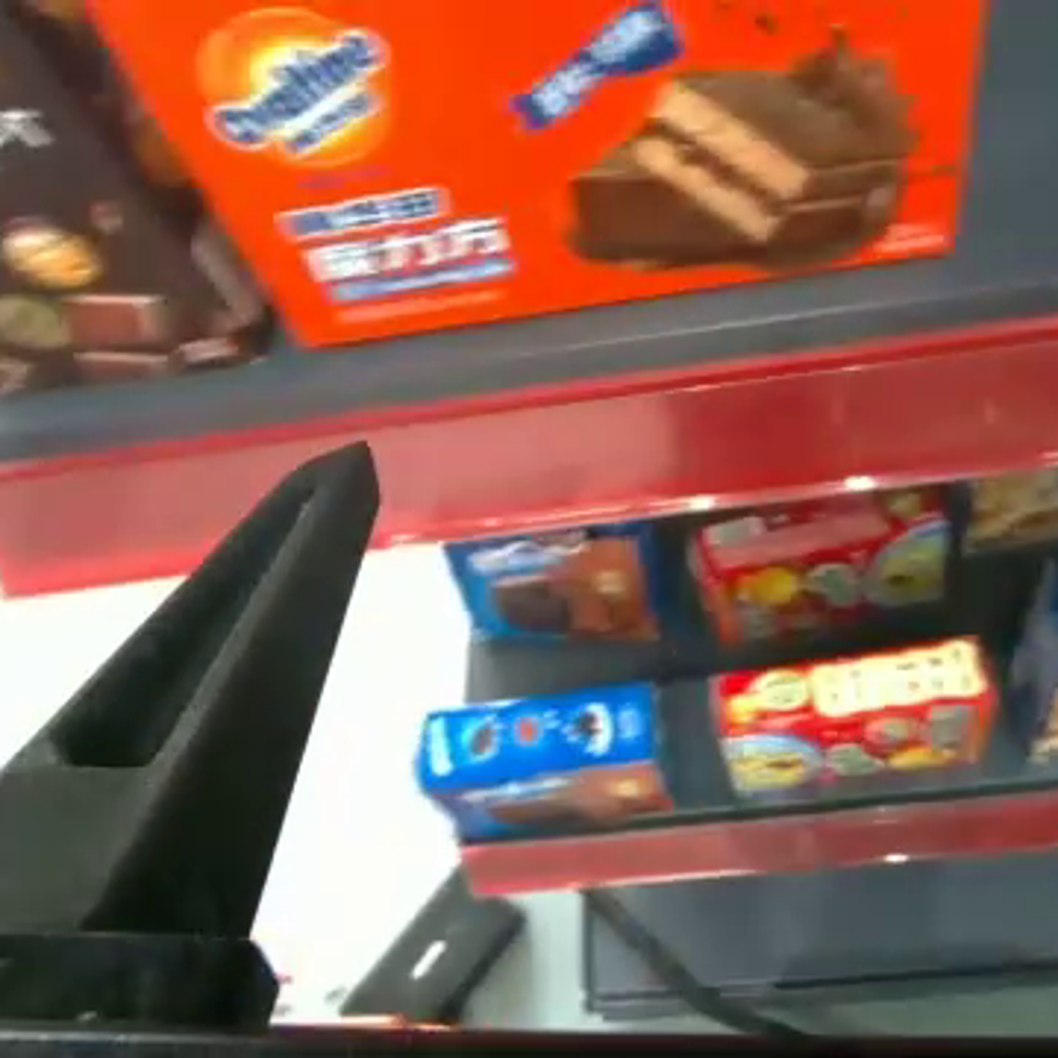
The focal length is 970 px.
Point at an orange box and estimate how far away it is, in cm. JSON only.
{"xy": [474, 160], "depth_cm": 21.6}
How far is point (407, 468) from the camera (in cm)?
25.5
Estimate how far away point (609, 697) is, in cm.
55.1
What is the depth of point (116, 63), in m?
0.210
